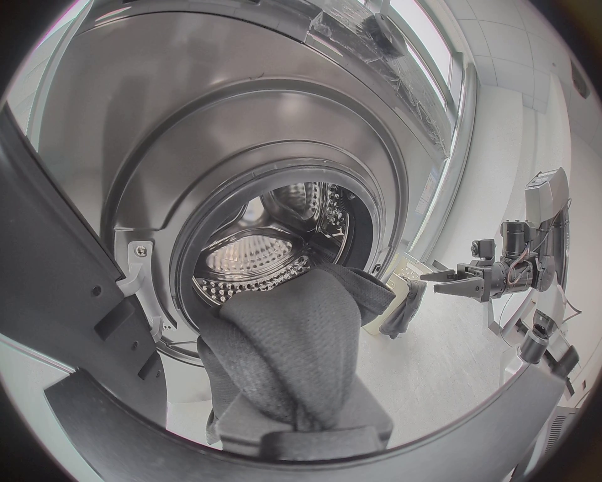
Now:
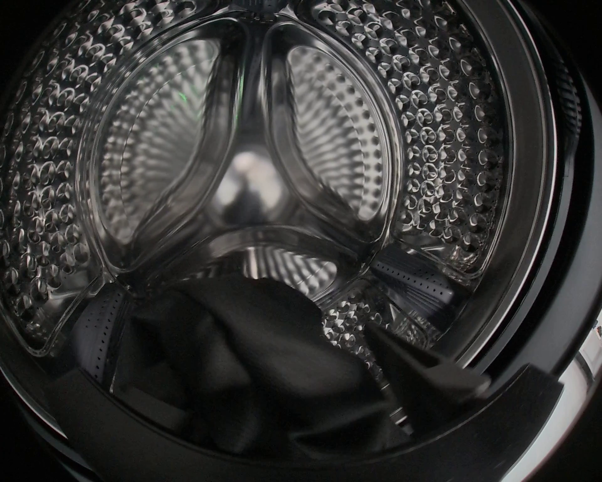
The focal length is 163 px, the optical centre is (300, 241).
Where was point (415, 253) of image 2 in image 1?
[329, 237]
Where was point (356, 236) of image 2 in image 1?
[303, 229]
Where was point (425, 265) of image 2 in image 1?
[331, 243]
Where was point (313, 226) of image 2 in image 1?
[278, 225]
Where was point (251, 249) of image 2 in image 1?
[252, 237]
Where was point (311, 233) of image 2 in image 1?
[278, 229]
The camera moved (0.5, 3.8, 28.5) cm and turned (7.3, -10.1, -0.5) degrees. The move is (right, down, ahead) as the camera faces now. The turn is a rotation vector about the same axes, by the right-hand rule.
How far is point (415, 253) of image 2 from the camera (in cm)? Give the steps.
In image 1: (329, 237)
Lens distortion: too large to triangulate
Depth by eye ≈ 23.5 cm
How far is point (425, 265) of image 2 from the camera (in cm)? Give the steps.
In image 1: (331, 243)
Lens distortion: too large to triangulate
Depth by eye ≈ 20.4 cm
